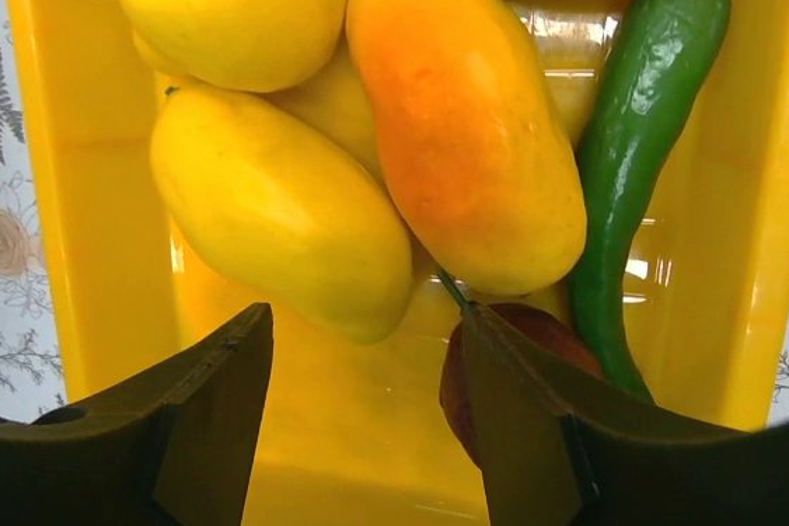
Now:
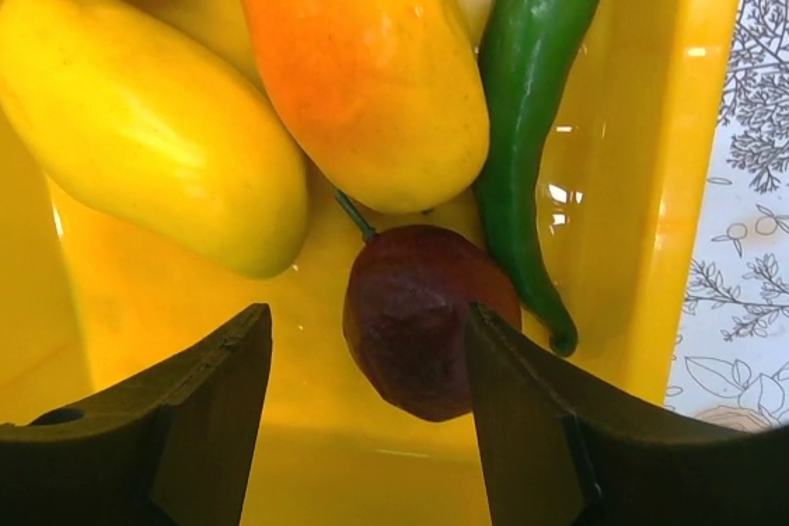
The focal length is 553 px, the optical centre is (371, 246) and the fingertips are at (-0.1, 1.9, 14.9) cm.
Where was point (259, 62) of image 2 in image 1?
[383, 159]
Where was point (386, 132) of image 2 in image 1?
[497, 227]
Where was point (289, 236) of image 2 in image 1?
[395, 309]
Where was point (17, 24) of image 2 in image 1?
[180, 120]
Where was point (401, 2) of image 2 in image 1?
[517, 118]
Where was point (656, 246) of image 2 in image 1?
[746, 342]
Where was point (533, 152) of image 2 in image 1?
[622, 245]
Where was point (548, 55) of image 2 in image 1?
[640, 160]
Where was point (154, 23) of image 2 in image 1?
[291, 120]
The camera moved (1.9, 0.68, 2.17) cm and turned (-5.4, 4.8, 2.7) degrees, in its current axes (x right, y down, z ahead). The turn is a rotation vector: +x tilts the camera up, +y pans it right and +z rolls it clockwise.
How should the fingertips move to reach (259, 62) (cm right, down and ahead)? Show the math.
In image 1: (383, 159)
Lens distortion: small
Without the rotation = (383, 159) rotated by (5.4, -4.8, -2.7) degrees = (331, 105)
Shift in x = 331 - 259 = 72 px
Pixels from centre = 331 - 371 = -40 px
Depth = (focal length · move right - pixels from centre · move ahead) / shift = (553 · 1.9 - (-40) · 2.17) / 72 = (1050.7 - (-86.8)) / 72 = 1137.5 / 72 = 15.8 cm
Right of the camera = (x - centre x) · depth / focal length = (259 - 371) · 15.8 / 553 = -3.2 cm
Down from the camera = (y - centre y) · depth / focal length = (62 - 246) · 15.8 / 553 = -5.3 cm
Offset = (right, down, depth) - fingertips = (-3.2, -5.3, 15.8) - (-0.1, 1.9, 14.9) = (-3.1, -7.2, 0.9) cm
Between the fingers? no
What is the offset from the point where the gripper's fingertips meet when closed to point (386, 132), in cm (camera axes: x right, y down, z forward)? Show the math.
In image 1: (497, 227)
Lens distortion: small
Without the rotation = (497, 227) rotated by (5.4, -4.8, -2.7) degrees = (448, 170)
Shift in x = 448 - 386 = 62 px
Pixels from centre = 448 - 371 = 77 px
Depth = (focal length · move right - pixels from centre · move ahead) / shift = (553 · 1.9 - 77 · 2.17) / 62 = (1050.7 - 167.09) / 62 = 883.61 / 62 = 14.3 cm
Right of the camera = (x - centre x) · depth / focal length = (386 - 371) · 14.3 / 553 = 0.4 cm
Down from the camera = (y - centre y) · depth / focal length = (132 - 246) · 14.3 / 553 = -2.9 cm
Offset = (right, down, depth) - fingertips = (0.4, -2.9, 14.3) - (-0.1, 1.9, 14.9) = (0.5, -4.8, -0.6) cm
Between the fingers? no
